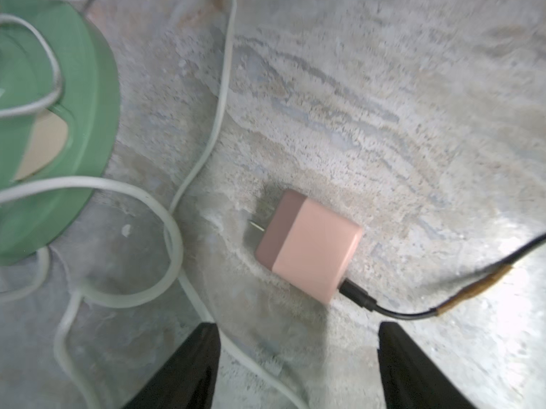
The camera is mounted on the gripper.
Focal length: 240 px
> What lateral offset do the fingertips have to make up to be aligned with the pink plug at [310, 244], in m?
Roughly 0.006 m right for the pink plug at [310, 244].
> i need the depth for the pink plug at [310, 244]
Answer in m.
Around 0.125 m.
